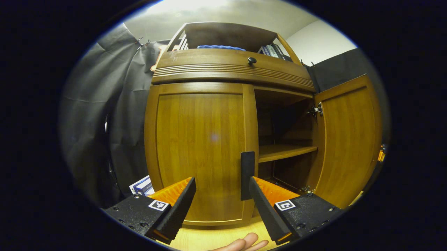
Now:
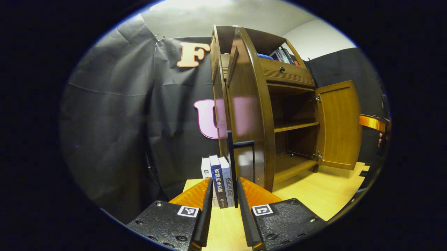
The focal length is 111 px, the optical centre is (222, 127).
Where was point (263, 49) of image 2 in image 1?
[252, 48]
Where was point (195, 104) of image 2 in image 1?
hidden
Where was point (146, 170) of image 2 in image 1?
[107, 173]
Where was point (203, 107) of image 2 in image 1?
hidden
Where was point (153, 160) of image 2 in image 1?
[112, 165]
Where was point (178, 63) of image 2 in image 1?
[151, 67]
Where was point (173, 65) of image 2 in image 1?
[148, 69]
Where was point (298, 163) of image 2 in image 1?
hidden
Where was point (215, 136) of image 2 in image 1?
hidden
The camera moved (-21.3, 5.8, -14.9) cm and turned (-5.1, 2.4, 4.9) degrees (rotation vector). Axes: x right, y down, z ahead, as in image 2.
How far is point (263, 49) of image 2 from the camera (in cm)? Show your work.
Same point in image 1: (252, 48)
Lens distortion: too large to triangulate
Depth ≈ 67.5 cm
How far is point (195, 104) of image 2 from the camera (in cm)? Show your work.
Same point in image 1: hidden, so can't triangulate
Depth ≈ 68.8 cm
